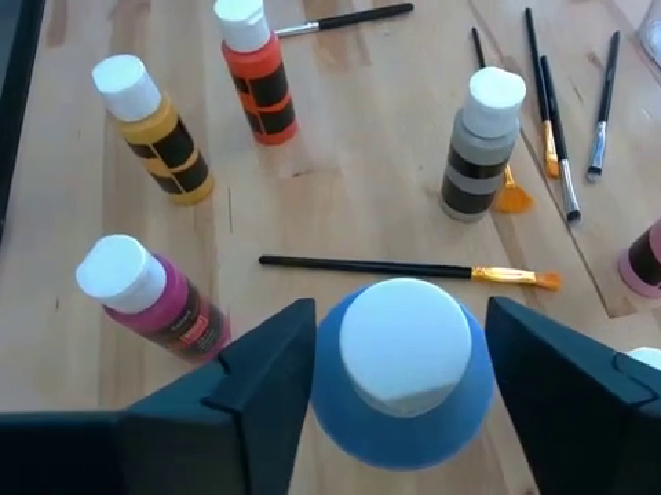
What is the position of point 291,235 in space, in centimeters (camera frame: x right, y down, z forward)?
(-2.5, -0.8, 29.1)

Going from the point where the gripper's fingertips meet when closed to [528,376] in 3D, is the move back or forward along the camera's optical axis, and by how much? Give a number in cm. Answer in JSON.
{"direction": "back", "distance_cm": 2.5}

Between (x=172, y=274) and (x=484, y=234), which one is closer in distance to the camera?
(x=172, y=274)

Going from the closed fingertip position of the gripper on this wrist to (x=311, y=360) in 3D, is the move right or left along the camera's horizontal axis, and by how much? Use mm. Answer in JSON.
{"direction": "left", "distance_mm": 24}

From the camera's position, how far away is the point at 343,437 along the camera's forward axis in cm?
10.8

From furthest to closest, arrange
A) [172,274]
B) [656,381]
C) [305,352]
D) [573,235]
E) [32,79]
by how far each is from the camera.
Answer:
[32,79], [573,235], [172,274], [305,352], [656,381]

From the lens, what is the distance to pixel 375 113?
33.1 cm

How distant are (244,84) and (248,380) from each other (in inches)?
9.76

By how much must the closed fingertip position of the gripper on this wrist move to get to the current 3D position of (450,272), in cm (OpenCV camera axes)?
(5.2, -0.3, 15.4)

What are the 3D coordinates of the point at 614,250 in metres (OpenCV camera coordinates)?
(0.175, 0.002, 0.261)

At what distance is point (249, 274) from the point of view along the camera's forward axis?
28.2cm

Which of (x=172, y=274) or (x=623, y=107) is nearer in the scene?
(x=172, y=274)

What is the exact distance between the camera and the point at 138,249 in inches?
7.23

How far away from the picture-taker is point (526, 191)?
0.286m

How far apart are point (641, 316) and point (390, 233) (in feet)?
0.506

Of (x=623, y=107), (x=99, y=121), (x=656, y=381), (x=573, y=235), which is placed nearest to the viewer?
(x=656, y=381)

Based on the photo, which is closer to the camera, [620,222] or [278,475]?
[278,475]

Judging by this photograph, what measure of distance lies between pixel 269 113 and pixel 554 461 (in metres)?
0.270

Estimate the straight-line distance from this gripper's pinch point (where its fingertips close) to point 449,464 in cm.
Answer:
15.1

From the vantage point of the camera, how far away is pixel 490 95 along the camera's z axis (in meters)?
0.200

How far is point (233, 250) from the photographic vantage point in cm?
29.0

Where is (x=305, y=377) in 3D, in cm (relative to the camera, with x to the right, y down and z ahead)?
(-0.5, 2.7, 9.3)

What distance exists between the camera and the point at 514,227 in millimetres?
276

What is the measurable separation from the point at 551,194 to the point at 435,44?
0.162 meters

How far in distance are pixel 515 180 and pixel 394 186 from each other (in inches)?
3.22

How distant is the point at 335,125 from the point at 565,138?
0.541 feet

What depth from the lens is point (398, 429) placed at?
0.103 m
